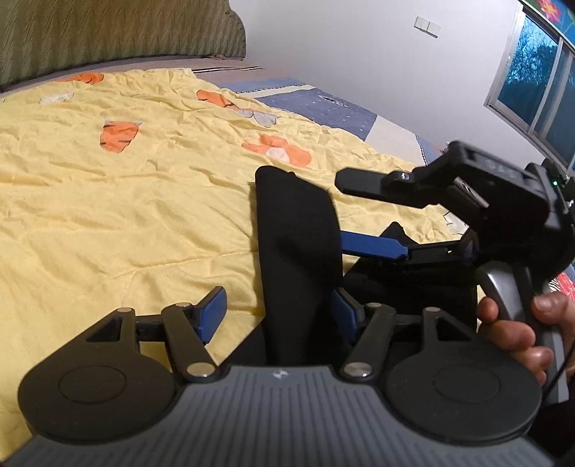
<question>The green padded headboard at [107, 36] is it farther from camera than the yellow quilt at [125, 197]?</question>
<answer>yes</answer>
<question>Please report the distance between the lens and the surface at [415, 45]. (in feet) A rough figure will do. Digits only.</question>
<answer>4</answer>
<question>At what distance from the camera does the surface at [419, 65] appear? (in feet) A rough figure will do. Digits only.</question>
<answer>4</answer>
